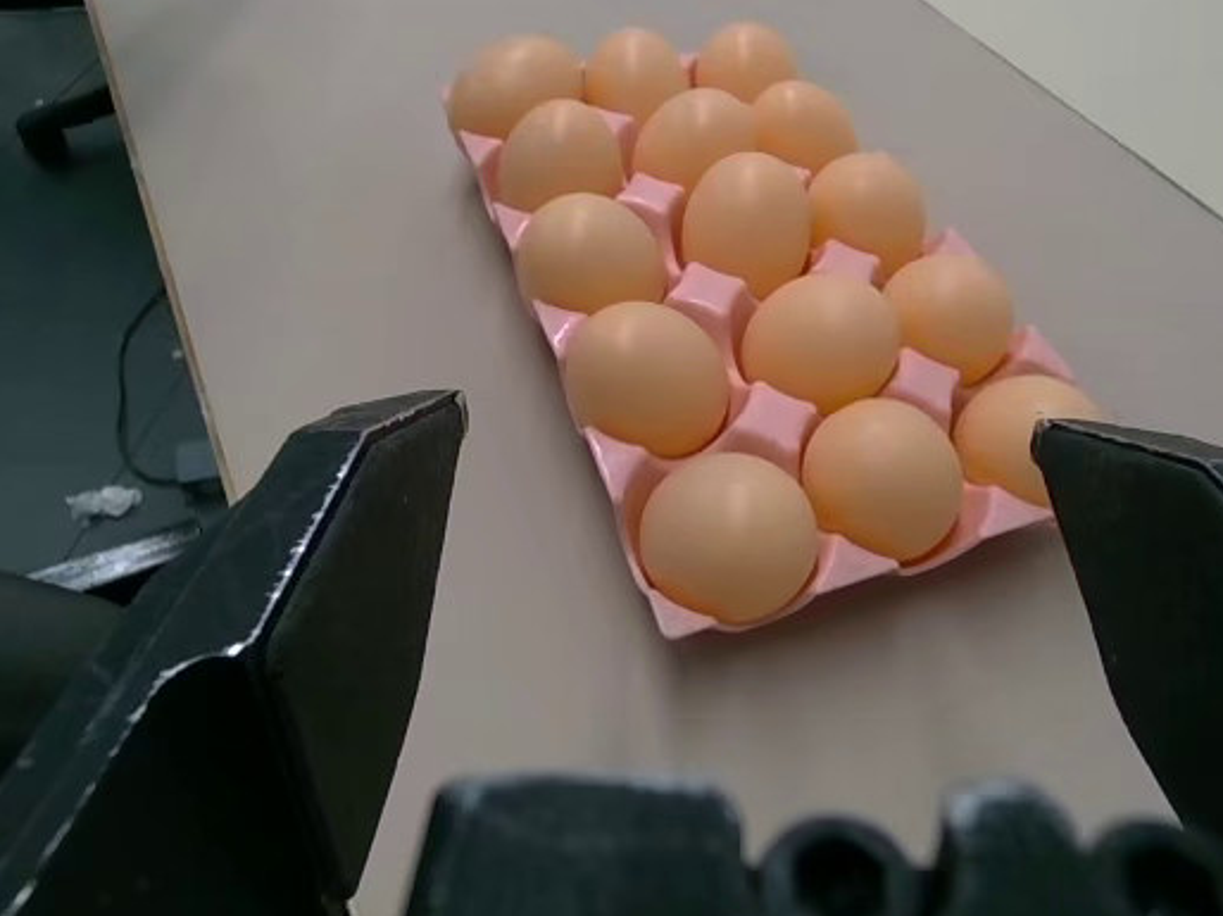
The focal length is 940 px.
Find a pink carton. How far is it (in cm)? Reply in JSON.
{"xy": [767, 424], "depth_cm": 24.0}
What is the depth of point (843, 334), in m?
0.248
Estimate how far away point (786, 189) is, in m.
0.287
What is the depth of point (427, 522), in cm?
8.8
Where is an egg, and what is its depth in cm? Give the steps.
Position in the image: (726, 529)
Endpoints: (652, 497), (810, 576)
Apparent size = sqrt((810 - 652)^2 + (576 - 497)^2) = 177 px
True size ≈ 4.1 cm
Depth = focal length * true size / apparent size = 940 * 4.1 / 177 = 21.8 cm
